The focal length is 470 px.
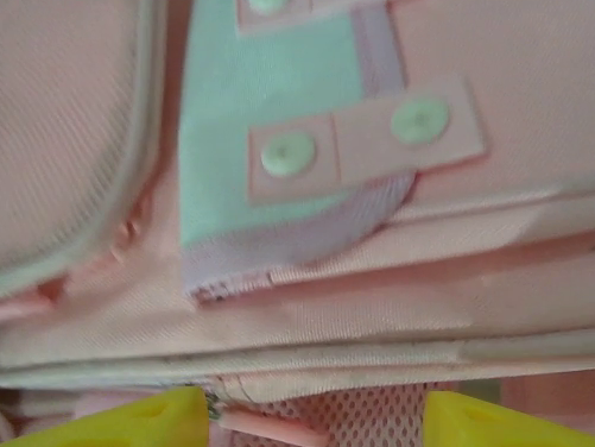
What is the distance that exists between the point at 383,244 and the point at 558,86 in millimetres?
58

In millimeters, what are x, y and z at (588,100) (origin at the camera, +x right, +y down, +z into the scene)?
(69, -29, 108)

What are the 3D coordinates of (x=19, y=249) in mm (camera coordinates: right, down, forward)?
(-83, 8, 141)

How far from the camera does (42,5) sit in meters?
0.175

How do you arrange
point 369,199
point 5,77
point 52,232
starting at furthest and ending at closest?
point 5,77
point 52,232
point 369,199

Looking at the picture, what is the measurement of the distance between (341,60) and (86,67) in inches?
3.42

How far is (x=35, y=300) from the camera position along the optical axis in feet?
0.483

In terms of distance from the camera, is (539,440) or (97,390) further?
(97,390)

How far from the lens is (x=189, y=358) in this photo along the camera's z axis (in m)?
0.130

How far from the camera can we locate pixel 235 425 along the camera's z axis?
0.431 ft

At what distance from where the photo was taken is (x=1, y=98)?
0.541 ft

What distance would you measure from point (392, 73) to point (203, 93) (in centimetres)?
5.6

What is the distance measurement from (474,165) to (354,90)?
0.038m

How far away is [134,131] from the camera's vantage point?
0.461 ft

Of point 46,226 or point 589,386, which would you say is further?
point 46,226

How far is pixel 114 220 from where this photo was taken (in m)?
0.136

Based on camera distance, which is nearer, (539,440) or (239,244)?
(539,440)

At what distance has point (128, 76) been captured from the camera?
5.91 inches

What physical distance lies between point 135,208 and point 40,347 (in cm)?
5.4

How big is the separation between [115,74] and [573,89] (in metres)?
0.132

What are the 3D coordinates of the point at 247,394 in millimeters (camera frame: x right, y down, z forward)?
(-14, 47, 128)

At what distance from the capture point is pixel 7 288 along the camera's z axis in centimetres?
14.2

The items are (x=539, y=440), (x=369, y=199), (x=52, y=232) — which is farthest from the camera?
(x=52, y=232)
